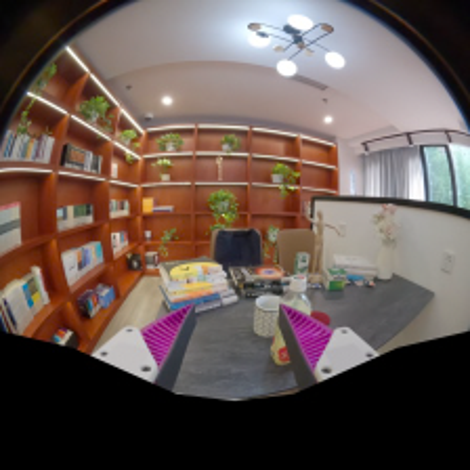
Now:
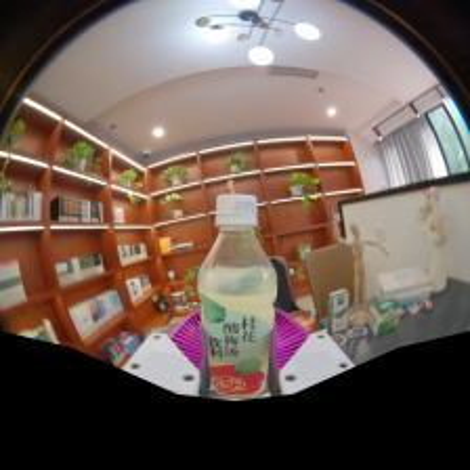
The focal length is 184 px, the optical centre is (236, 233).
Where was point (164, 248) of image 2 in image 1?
[146, 208]
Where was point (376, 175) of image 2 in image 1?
[353, 182]
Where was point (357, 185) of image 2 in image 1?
[333, 187]
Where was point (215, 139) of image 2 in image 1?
[215, 117]
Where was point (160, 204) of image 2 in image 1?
[150, 166]
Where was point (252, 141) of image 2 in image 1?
[248, 127]
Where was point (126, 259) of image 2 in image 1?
[112, 213]
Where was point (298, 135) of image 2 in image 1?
[291, 131]
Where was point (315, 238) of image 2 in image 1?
[285, 223]
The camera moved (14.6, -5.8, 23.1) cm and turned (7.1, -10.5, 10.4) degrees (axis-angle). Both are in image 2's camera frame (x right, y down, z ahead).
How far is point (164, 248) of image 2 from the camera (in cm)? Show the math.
In image 1: (146, 208)
Lens distortion: too large to triangulate
Depth: about 245.4 cm
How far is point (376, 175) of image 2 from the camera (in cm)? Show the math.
In image 1: (353, 182)
Lens distortion: too large to triangulate
Depth: about 217.7 cm
